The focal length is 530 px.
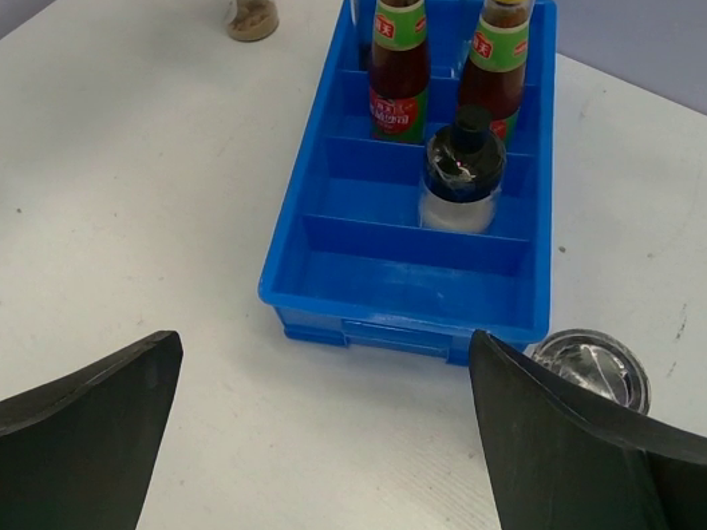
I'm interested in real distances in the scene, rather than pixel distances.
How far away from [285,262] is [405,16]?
0.657ft

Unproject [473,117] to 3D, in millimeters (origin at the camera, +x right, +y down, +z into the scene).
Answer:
(79, -97, 349)

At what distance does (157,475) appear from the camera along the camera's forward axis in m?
0.39

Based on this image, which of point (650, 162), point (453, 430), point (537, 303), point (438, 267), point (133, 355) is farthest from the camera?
point (650, 162)

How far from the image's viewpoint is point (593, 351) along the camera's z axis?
11.13 inches

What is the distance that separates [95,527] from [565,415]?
90mm

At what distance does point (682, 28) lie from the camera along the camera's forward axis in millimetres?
489

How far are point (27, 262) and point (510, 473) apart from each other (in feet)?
1.71

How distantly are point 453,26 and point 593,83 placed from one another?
162mm

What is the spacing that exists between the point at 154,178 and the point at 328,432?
0.32 metres

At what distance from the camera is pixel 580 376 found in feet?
0.91

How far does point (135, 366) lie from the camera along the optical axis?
0.388 ft

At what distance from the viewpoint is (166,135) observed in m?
0.56

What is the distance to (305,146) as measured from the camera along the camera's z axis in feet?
1.41

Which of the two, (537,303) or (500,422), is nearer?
(500,422)

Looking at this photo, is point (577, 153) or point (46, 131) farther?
point (46, 131)

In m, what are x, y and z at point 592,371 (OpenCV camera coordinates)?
(0.127, 0.057, 0.277)

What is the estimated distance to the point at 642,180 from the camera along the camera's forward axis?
1.620 feet

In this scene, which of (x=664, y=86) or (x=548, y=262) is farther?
(x=664, y=86)

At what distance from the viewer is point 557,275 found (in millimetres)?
452

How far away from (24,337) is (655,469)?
518mm

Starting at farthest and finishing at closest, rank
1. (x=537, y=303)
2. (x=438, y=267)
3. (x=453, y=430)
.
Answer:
(x=438, y=267) → (x=453, y=430) → (x=537, y=303)

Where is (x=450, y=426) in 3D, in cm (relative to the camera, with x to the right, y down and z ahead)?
(7.4, 12.3, 39.7)
